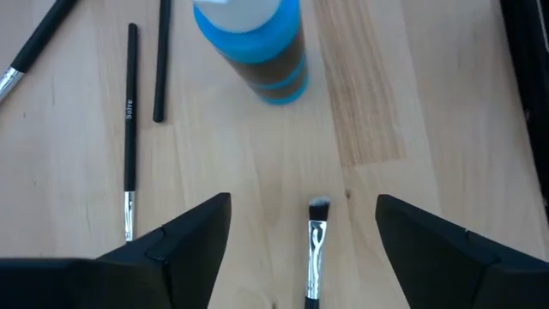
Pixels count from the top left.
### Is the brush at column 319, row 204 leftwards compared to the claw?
no

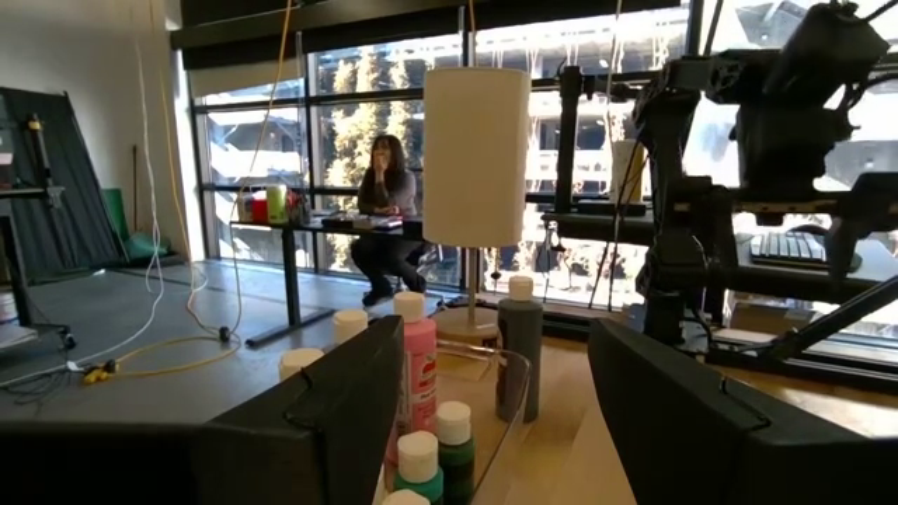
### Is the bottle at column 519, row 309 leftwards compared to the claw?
no

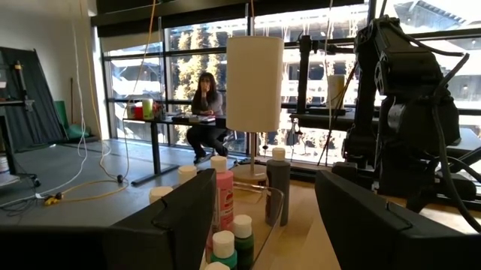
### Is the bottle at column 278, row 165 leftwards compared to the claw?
no

